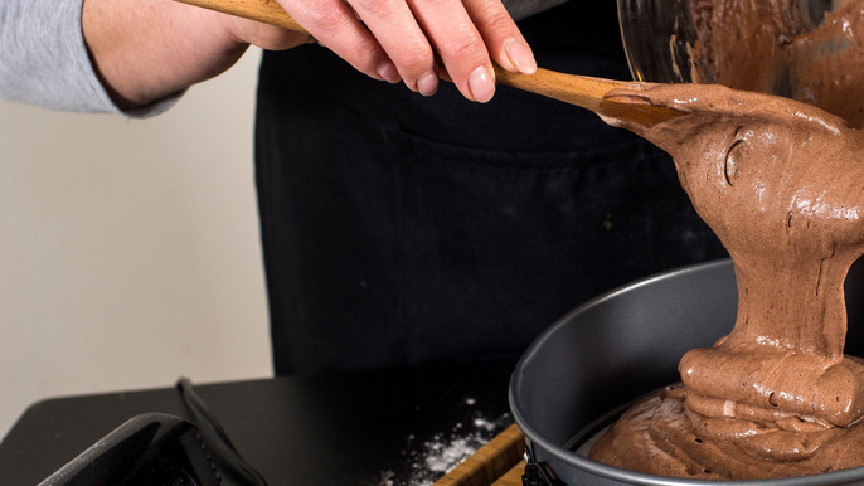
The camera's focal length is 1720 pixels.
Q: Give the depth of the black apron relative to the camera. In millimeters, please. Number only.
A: 990
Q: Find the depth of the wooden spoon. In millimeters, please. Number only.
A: 703
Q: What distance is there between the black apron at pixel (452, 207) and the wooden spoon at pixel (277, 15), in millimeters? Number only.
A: 298
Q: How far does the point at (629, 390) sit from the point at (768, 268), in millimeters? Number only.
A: 115
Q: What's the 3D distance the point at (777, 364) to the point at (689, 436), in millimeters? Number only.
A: 51
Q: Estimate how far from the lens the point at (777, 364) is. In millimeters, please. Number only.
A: 762
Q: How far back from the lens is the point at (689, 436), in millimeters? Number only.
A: 764
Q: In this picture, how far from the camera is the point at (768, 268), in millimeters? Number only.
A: 759
